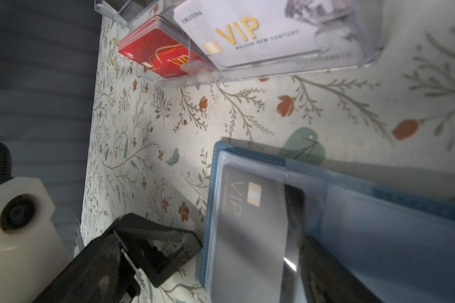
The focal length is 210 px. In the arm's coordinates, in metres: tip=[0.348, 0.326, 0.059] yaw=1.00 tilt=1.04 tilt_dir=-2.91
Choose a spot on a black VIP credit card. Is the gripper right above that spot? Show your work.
Black VIP credit card: pixel (249, 244)
Where the gripper would land: (255, 233)
Offset right in the picture ≈ -0.005 m
Offset up in the picture ≈ -0.005 m
Picture right, in the arm's axes = (cos(yaw), sin(yaw)) = (cos(1.00), sin(1.00)) = (0.540, 0.841)
Picture up, in the arm's axes = (-sin(yaw), cos(yaw)) = (-0.841, 0.540)
Move = offset right × picture right + offset up × picture up = -0.005 × (0.540, 0.841) + (-0.005) × (-0.841, 0.540) = (0.002, -0.007) m
New position = tip + move = (0.348, 0.326) + (0.002, -0.007) = (0.350, 0.319) m
Distance to move = √(0.002² + (-0.007)²) = 0.007 m
Lined up (within 0.02 m)? 0.007 < 0.02, so yes
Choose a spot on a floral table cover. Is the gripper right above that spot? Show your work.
Floral table cover: pixel (414, 122)
Where the gripper would land: (255, 233)
Offset right in the picture ≈ 0.069 m
Offset up in the picture ≈ 0.049 m
Picture right, in the arm's axes = (cos(yaw), sin(yaw)) = (cos(1.00), sin(1.00)) = (0.540, 0.841)
Picture up, in the arm's axes = (-sin(yaw), cos(yaw)) = (-0.841, 0.540)
Move = offset right × picture right + offset up × picture up = 0.069 × (0.540, 0.841) + 0.049 × (-0.841, 0.540) = (-0.004, 0.084) m
New position = tip + move = (0.348, 0.326) + (-0.004, 0.084) = (0.344, 0.410) m
Distance to move = √((-0.004)² + 0.084²) = 0.084 m
Lined up (within 0.02 m)? 0.084 ≥ 0.02, so no
